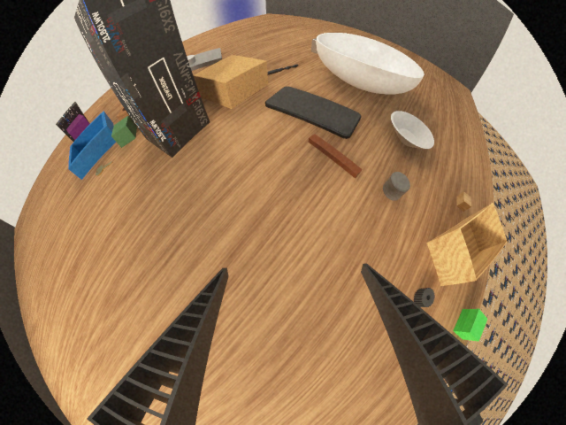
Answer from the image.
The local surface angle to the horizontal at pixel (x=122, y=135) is 89°.
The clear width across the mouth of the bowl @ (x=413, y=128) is 7 centimeters.
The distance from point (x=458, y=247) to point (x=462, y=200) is 11 centimeters.
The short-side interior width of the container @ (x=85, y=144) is 9 centimeters.
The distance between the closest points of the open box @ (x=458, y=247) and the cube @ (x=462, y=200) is 1 centimeter.
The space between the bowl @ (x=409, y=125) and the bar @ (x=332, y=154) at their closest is 9 centimeters.
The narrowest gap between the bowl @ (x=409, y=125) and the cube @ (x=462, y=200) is 8 centimeters.
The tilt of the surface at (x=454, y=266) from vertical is 0°.
